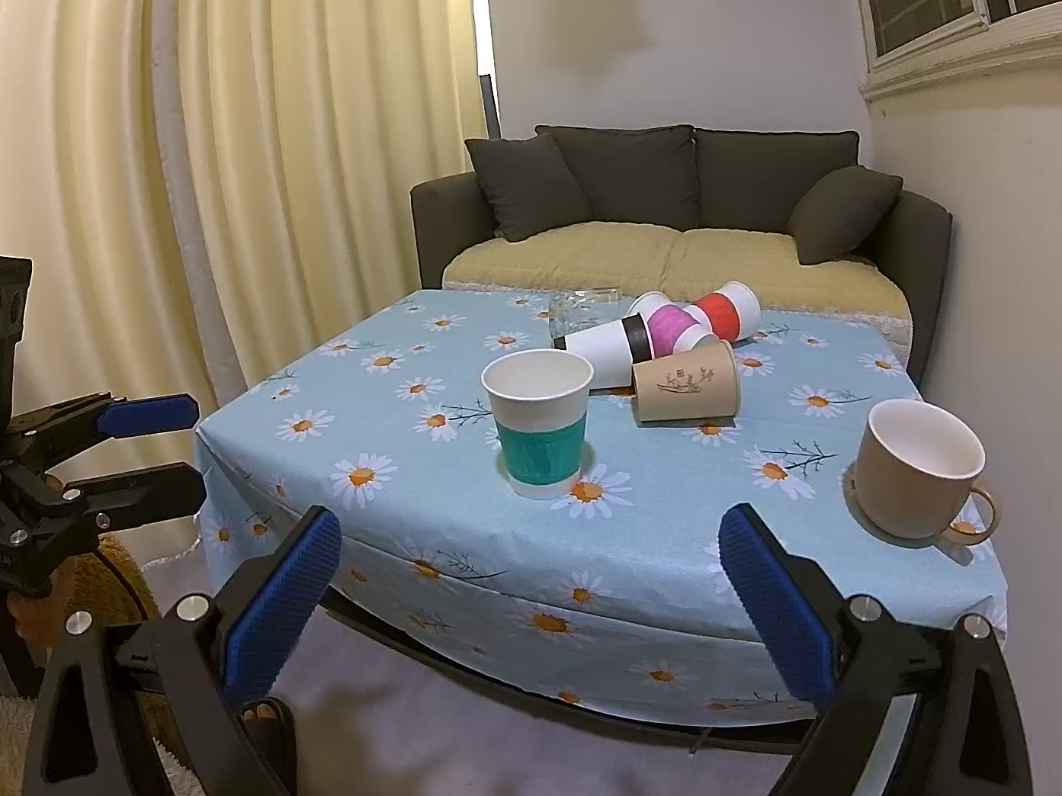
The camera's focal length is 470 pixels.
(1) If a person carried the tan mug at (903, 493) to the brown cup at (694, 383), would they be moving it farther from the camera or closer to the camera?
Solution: Farther
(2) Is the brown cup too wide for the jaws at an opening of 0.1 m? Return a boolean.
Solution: False
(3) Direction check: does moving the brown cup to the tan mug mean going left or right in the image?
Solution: Right
